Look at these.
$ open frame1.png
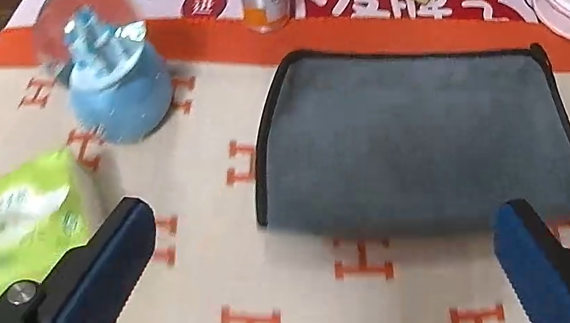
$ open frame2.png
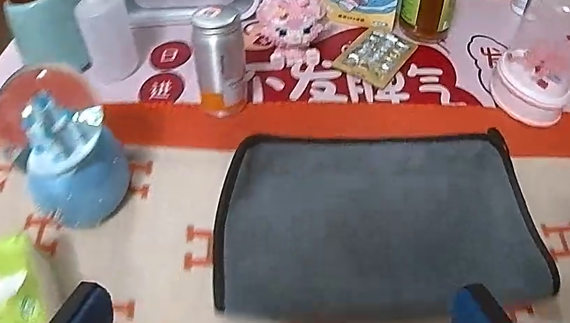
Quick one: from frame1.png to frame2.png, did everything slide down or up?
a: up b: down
b: down
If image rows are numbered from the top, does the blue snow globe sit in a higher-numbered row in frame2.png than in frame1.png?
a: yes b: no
a: yes
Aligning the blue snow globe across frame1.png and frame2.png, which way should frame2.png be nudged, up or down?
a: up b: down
a: up
